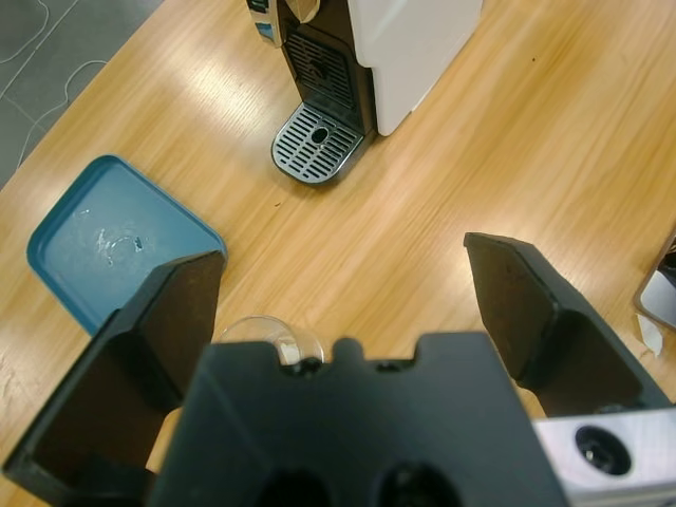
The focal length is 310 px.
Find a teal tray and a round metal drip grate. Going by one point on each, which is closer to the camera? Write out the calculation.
Teal tray: pixel (106, 248), depth ~ 36.6 cm
Round metal drip grate: pixel (315, 143), depth ~ 32.5 cm
Compare the depths: 32.5 < 36.6
Closer to the camera: round metal drip grate
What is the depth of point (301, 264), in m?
0.326
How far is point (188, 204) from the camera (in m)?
0.364
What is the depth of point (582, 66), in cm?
32.2
